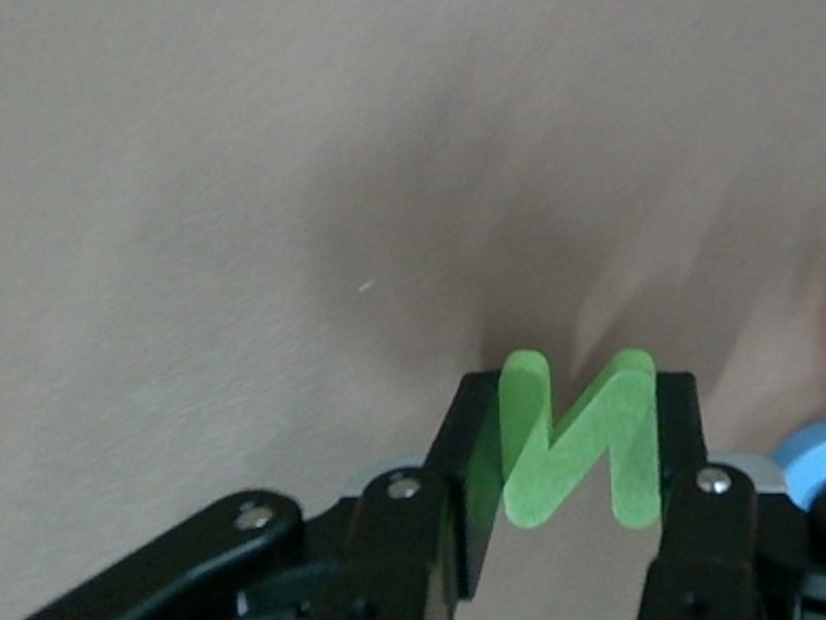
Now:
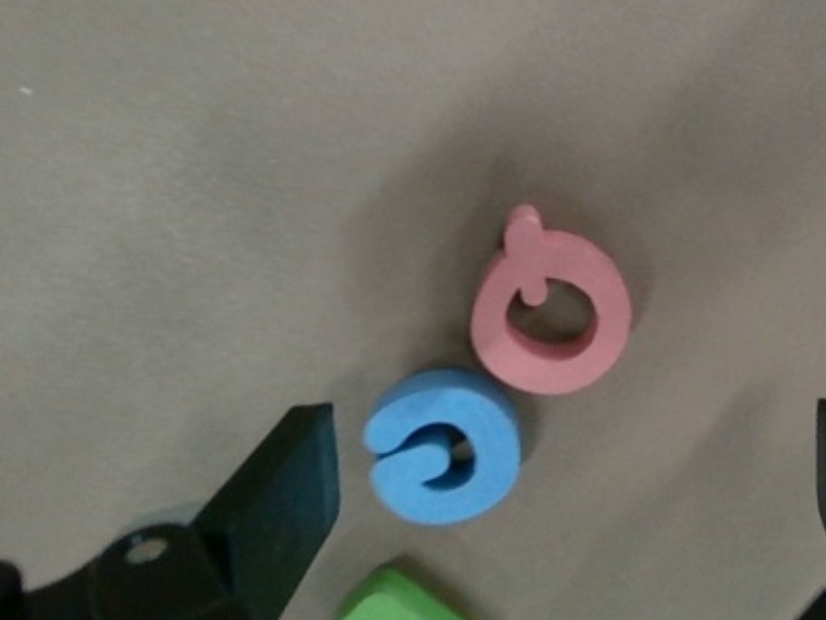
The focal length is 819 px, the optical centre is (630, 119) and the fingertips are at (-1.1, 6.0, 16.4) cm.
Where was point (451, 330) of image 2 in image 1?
[812, 386]
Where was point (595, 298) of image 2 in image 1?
out of view
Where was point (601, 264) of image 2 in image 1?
out of view
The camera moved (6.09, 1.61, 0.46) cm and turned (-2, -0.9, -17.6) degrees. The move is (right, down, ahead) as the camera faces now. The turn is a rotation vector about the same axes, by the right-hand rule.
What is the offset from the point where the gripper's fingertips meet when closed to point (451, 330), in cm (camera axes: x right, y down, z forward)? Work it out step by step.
Same point in image 1: (812, 386)
Lens distortion: small
Corrected for the turn = (812, 386) rotated by (2, 0.9, 17.6) degrees = (739, 400)
Parallax in x = 739 − 451 = 288 px
Pixels from centre = 739 − 630 = 109 px
Depth = (focal length × move right − pixels from centre × move ahead) / parallax = (819 × 6.09 − 109 × 0.46) / 288 = (4987.71 − 50.14) / 288 = 4937.57 / 288 = 17.1 cm
Right of the camera = (x − centre x) × depth / focal length = (451 − 630) × 17.1 / 819 = -3.7 cm
Down from the camera = (y − centre y) × depth / focal length = (330 − 119) × 17.1 / 819 = 4.4 cm
Offset = (right, down, depth) − fingertips = (-3.7, 4.4, 17.1) − (-1.1, 6.0, 16.4) = (-2.6, -1.6, 0.7) cm
Would the fingertips close on that exact spot? maybe
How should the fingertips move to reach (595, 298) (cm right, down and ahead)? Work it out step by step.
Same point in image 1: out of view, so can't triangulate
Estimated depth ≈ 16.7 cm
Right of the camera = (x − centre x) × depth / focal length = (595 − 630) × 16.7 / 819 = -0.7 cm
Down from the camera = (y − centre y) × depth / focal length = (298 − 119) × 16.7 / 819 = 3.6 cm
Offset = (right, down, depth) − fingertips = (-0.7, 3.6, 16.7) − (-1.1, 6.0, 16.4) = (0.4, -2.4, 0.3) cm
Would the fingertips close on that exact spot? no
